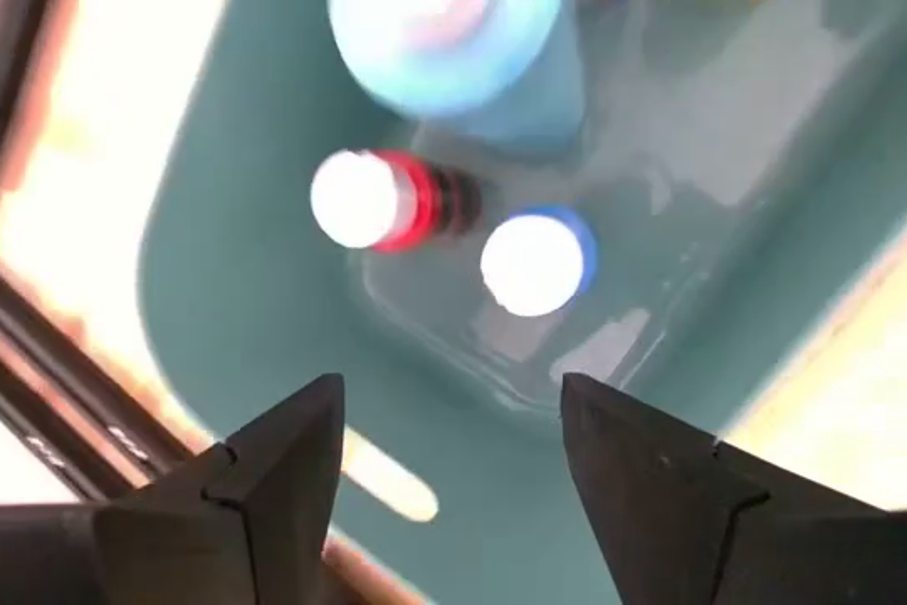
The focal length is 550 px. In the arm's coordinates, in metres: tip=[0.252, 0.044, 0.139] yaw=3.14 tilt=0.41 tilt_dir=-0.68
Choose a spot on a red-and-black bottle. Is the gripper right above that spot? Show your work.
Red-and-black bottle: at (375, 199)
Spot straight below the gripper: (534, 319)
Error right in the picture ≈ -0.035 m
Error up in the picture ≈ 0.046 m
Picture right, in the arm's axes = (cos(yaw), sin(yaw)) = (cos(3.14), sin(3.14)) = (-1.000, 0.002)
Picture up, in the arm's axes = (-sin(yaw), cos(yaw)) = (-0.002, -1.000)
Move = error right × picture right + error up × picture up = -0.035 × (-1.000, 0.002) + 0.046 × (-0.002, -1.000) = (0.035, -0.046) m
New position = tip + move = (0.252, 0.044) + (0.035, -0.046) = (0.287, -0.002) m
Length of the move = √(0.035² + (-0.046)²) = 0.058 m
Lined up (within 0.02 m)? 0.058 ≥ 0.02, so no
